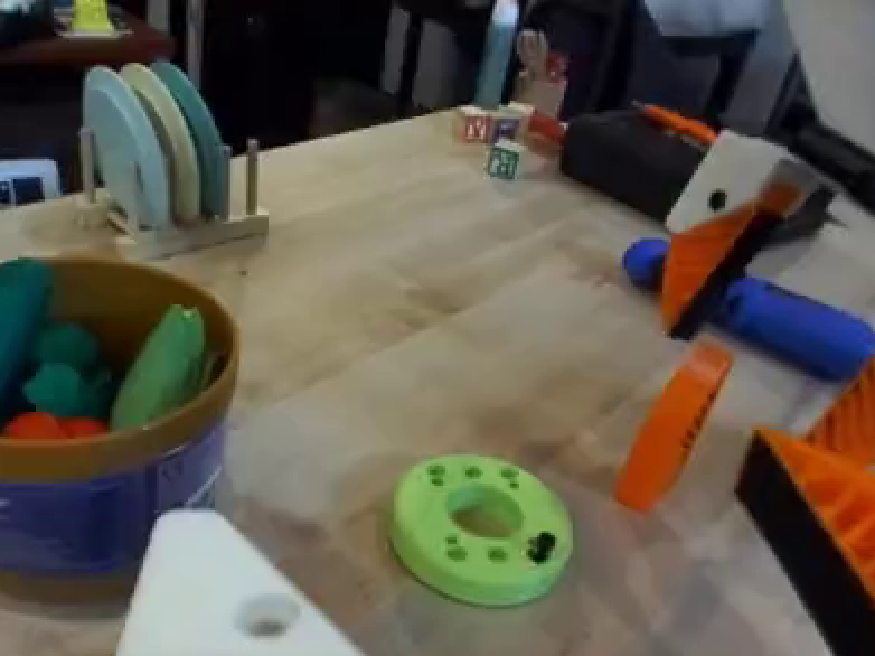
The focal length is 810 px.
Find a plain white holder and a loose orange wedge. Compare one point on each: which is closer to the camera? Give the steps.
Plain white holder: pixel (220, 650), depth ≈ 10.3 cm
Loose orange wedge: pixel (672, 426), depth ≈ 40.5 cm
Compare the depths: 10.3 < 40.5
Closer: plain white holder
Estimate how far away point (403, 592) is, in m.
0.372
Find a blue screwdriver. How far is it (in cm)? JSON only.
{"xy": [770, 314], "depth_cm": 59.2}
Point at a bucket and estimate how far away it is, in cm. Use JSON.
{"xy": [63, 484], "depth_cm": 28.4}
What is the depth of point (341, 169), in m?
0.794
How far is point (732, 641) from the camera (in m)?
0.375
